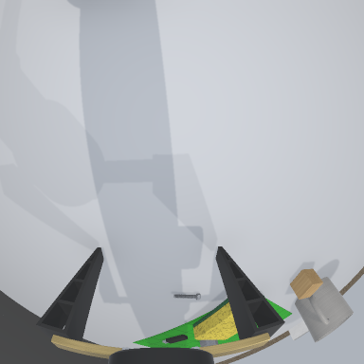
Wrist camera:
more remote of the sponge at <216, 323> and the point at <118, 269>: the sponge at <216, 323>
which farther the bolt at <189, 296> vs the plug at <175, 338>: the plug
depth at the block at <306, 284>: 204 millimeters
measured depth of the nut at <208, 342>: 263 millimeters
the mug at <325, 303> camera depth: 211 millimeters
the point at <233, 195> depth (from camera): 153 millimeters
